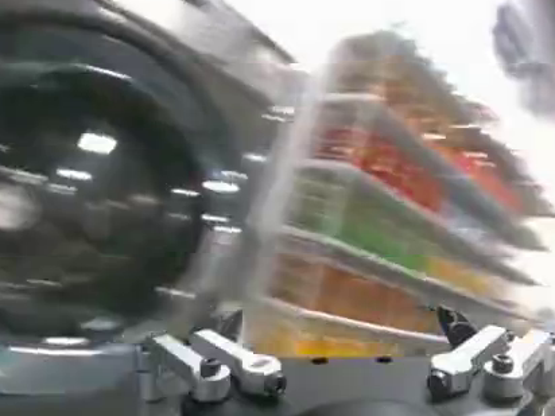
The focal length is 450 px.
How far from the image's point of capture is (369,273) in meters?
2.336

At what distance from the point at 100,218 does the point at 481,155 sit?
2.609 m

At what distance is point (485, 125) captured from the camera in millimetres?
2663

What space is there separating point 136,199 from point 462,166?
227.2 centimetres

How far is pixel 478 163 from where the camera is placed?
9.042ft

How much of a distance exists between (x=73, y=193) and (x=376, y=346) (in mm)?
2071

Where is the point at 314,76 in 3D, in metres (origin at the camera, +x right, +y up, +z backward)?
(0.171, 0.595, -2.018)

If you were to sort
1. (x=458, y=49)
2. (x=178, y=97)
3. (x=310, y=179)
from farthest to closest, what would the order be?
(x=458, y=49) > (x=310, y=179) > (x=178, y=97)

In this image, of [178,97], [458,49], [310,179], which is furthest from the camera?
[458,49]

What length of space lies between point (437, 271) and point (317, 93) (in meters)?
1.486

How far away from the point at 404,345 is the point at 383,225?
0.881 meters

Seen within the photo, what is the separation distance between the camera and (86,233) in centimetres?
77.1

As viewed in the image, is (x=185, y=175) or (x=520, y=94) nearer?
(x=185, y=175)

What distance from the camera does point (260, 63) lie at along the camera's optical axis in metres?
0.903

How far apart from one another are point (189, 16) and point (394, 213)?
1.754 meters

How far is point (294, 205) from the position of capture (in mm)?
2024

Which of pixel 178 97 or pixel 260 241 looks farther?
pixel 260 241

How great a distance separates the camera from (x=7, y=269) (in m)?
0.701

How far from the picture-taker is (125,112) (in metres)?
0.770

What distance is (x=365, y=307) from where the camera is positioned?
2.344 metres

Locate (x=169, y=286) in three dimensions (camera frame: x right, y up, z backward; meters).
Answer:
(-0.198, -0.145, -0.848)

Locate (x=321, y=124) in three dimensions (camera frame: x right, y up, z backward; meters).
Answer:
(0.204, 0.382, -2.045)

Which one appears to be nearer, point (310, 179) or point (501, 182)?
point (310, 179)
